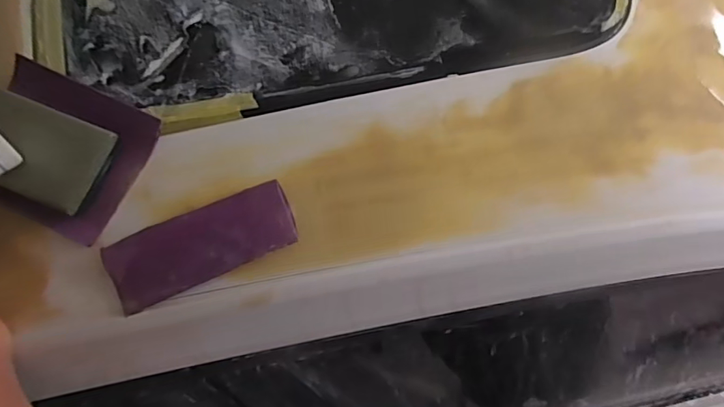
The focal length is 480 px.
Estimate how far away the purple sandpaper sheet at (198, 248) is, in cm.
36.0
